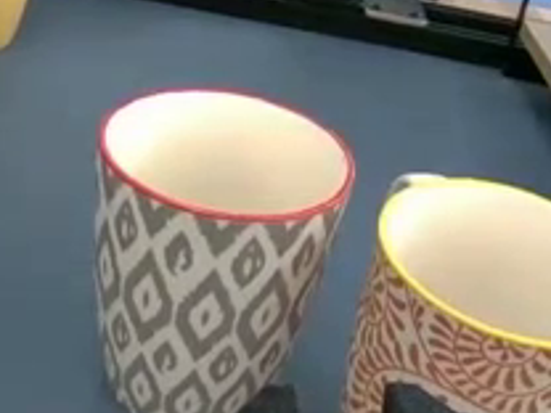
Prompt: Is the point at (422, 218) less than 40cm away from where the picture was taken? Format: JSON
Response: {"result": true}

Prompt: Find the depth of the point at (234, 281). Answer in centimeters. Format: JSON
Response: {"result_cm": 26.1}

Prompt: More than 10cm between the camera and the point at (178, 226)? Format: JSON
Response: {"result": true}

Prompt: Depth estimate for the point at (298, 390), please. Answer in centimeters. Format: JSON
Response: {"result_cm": 33.9}

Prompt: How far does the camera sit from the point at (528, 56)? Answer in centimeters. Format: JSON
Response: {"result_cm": 68.7}

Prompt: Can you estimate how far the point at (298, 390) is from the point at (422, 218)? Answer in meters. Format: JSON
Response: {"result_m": 0.105}

